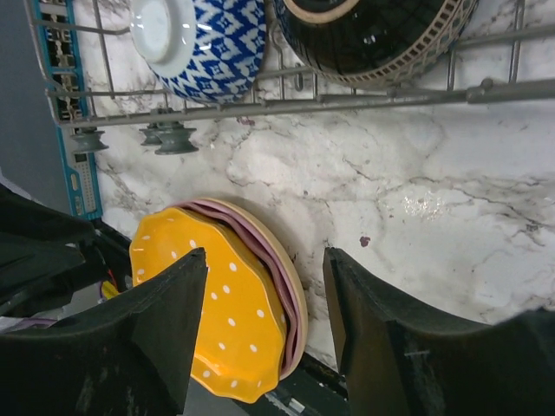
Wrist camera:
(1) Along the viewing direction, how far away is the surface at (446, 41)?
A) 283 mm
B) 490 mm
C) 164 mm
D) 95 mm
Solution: C
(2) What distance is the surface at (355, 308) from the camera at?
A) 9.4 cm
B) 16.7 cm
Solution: A
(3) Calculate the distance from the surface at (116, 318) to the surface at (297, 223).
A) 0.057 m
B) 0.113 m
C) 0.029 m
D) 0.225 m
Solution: D
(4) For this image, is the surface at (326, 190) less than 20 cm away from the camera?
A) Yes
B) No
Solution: B
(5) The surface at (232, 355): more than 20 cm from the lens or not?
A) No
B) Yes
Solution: B
